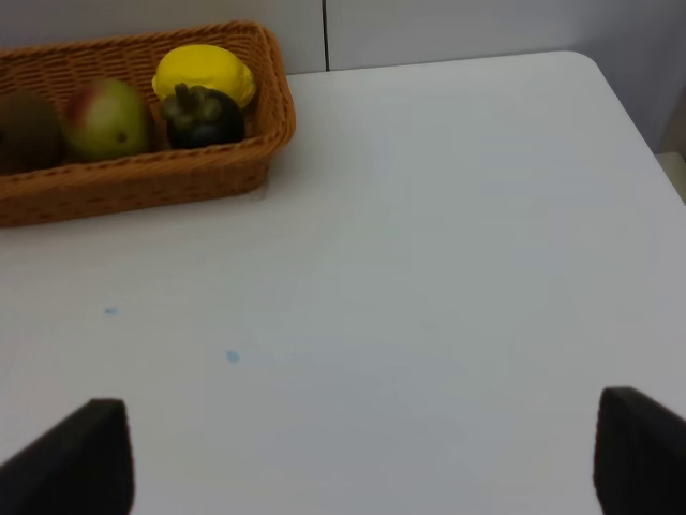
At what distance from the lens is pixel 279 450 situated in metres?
0.392

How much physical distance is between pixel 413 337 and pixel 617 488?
0.332 m

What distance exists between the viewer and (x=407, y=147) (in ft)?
1.889

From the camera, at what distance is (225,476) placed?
382 millimetres

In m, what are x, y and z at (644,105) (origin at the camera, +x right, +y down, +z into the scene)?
(0.343, -0.177, 0.741)

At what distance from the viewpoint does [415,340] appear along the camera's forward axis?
0.441m

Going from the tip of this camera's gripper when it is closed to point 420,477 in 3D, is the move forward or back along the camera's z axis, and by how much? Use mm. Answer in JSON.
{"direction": "forward", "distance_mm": 258}

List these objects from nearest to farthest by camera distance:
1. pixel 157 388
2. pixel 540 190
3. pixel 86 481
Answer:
1. pixel 86 481
2. pixel 157 388
3. pixel 540 190

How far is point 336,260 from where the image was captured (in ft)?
1.613

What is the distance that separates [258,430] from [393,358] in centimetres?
10.0

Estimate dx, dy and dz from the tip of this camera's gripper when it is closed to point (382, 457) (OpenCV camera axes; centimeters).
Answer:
(1.9, 8.6, 26.7)

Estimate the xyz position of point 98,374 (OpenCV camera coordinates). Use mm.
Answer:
(-162, 75, 432)

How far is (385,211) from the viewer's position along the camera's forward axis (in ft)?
1.717

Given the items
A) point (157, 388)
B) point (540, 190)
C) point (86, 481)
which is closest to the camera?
point (86, 481)

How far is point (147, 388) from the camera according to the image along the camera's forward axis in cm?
42.4

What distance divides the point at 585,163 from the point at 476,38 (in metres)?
0.190

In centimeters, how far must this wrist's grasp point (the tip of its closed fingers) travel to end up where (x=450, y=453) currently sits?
28.6

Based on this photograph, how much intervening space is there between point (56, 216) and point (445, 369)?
1.083ft

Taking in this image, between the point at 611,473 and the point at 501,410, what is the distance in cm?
30.2

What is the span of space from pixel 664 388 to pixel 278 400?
0.244 m

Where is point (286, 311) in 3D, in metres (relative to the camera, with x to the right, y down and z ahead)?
(-0.040, 0.036, 0.461)

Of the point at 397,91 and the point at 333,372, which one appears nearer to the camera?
the point at 333,372

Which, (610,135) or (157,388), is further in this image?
(610,135)

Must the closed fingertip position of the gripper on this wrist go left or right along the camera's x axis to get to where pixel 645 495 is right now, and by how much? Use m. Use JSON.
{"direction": "right", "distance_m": 0.042}

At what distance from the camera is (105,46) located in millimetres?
611

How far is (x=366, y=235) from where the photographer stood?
0.507m

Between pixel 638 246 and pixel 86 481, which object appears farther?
pixel 638 246
